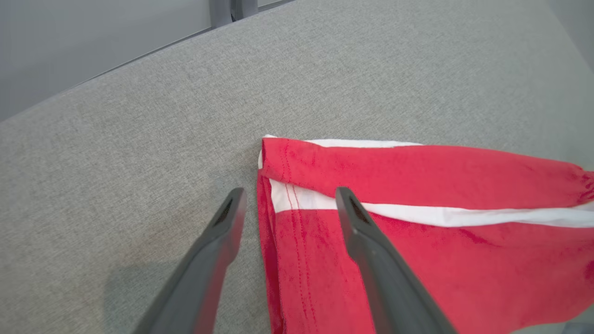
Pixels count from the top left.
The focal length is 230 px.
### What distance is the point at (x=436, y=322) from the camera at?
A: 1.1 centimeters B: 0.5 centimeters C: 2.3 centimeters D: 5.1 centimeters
D

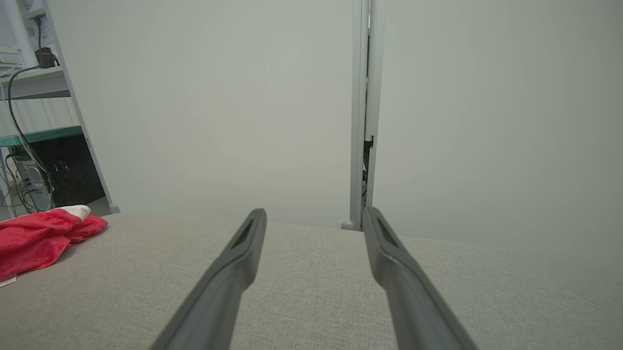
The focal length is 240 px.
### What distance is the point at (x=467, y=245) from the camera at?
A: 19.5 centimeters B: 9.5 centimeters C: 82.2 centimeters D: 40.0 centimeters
D

